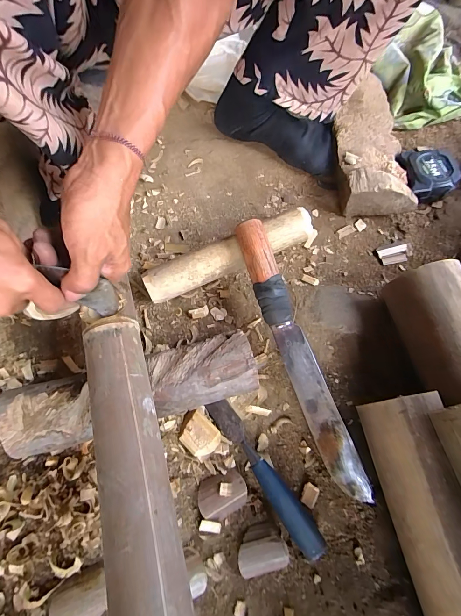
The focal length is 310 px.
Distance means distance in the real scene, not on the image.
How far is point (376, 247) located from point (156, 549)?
456mm

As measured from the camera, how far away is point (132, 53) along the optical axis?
0.240m

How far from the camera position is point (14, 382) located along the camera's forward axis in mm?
385

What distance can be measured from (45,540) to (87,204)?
0.341 metres

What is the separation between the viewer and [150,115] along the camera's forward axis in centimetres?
24.6

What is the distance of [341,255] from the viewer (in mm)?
461

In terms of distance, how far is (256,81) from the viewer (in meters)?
0.451

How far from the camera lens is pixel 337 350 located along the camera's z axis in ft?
1.310

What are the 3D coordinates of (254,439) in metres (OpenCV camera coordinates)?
(0.029, 0.156, 0.370)

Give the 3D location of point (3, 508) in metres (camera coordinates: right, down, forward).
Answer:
(-0.239, 0.211, 0.326)

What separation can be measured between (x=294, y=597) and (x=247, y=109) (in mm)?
626

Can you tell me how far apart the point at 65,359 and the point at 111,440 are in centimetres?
18.0

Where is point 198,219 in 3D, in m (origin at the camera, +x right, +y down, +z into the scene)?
(-0.050, -0.138, 0.482)

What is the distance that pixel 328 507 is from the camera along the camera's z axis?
1.115ft

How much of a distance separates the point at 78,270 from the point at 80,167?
0.083 meters

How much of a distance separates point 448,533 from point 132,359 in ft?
1.038

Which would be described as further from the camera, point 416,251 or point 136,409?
point 416,251

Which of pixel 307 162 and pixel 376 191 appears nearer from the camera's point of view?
pixel 376 191

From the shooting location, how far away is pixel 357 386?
0.389 meters

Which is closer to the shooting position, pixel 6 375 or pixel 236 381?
pixel 236 381

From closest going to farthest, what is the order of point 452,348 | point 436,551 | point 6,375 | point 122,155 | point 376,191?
point 122,155 → point 436,551 → point 452,348 → point 6,375 → point 376,191

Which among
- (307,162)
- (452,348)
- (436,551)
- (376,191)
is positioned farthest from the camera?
(307,162)

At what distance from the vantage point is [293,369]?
0.369 m
